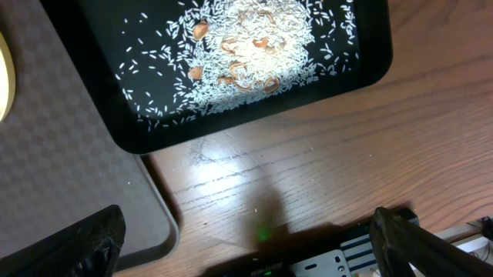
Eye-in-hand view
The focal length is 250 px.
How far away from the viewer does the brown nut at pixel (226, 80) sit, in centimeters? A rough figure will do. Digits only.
26
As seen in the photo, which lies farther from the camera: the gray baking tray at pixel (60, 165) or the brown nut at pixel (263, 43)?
gray baking tray
